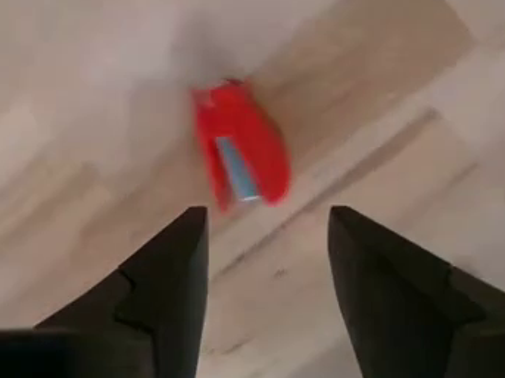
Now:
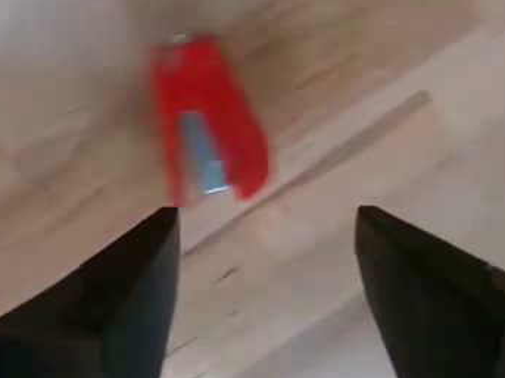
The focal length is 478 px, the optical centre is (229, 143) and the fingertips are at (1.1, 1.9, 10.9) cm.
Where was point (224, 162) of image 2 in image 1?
[253, 175]
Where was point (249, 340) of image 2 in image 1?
[302, 338]
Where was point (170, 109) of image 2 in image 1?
[209, 136]
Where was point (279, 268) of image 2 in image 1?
[318, 270]
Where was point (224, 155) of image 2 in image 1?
[252, 169]
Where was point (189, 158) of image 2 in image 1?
[227, 173]
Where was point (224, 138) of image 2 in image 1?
[250, 155]
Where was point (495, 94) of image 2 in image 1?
[504, 105]
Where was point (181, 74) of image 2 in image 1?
[216, 109]
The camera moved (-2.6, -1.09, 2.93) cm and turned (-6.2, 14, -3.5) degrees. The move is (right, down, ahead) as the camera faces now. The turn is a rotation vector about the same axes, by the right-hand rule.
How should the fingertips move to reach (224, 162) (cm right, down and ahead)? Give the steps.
Match in image 1: (253, 175)
Lens distortion: small
Without the rotation = (253, 175) rotated by (6.2, -14, 3.5) degrees = (135, 121)
Shift in x = 135 - 224 = -89 px
Pixels from centre = 135 - 229 = -94 px
Depth = (focal length * move right - pixels from centre * move ahead) / shift = (478 * (-2.6) - (-94) * 2.93) / (-89) = (-1242.8 - (-275.42)) / (-89) = -967.38 / (-89) = 10.9 cm
Right of the camera = (x - centre x) * depth / focal length = (224 - 229) * 10.9 / 478 = -0.1 cm
Down from the camera = (y - centre y) * depth / focal length = (162 - 143) * 10.9 / 478 = 0.4 cm
Offset = (right, down, depth) - fingertips = (-0.1, 0.4, 10.9) - (1.1, 1.9, 10.9) = (-1.2, -1.5, 0.0) cm
Is that point where the fingertips would close? maybe
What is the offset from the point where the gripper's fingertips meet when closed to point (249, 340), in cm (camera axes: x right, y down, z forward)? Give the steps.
Match in image 1: (302, 338)
Lens distortion: small
Without the rotation = (302, 338) rotated by (6.2, -14, 3.5) degrees = (174, 280)
Shift in x = 174 - 249 = -75 px
Pixels from centre = 174 - 229 = -55 px
Depth = (focal length * move right - pixels from centre * move ahead) / shift = (478 * (-2.6) - (-55) * 2.93) / (-75) = (-1242.8 - (-161.15)) / (-75) = -1081.65 / (-75) = 14.4 cm
Right of the camera = (x - centre x) * depth / focal length = (249 - 229) * 14.4 / 478 = 0.6 cm
Down from the camera = (y - centre y) * depth / focal length = (340 - 143) * 14.4 / 478 = 5.9 cm
Offset = (right, down, depth) - fingertips = (0.6, 5.9, 14.4) - (1.1, 1.9, 10.9) = (-0.5, 4.0, 3.5) cm
Is that point where the fingertips would close? no
